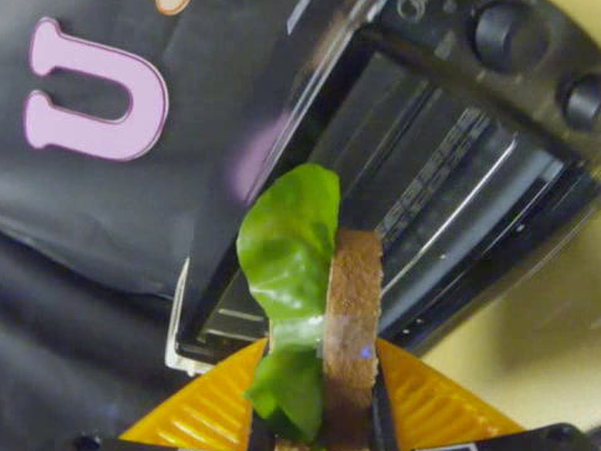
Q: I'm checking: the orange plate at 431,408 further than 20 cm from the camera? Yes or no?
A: No.
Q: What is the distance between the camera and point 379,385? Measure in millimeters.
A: 106
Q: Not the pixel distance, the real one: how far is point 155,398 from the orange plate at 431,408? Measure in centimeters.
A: 97.7
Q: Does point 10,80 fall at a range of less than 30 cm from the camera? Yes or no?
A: No.
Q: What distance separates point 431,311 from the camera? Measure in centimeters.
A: 28.7
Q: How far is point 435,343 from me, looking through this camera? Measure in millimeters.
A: 319
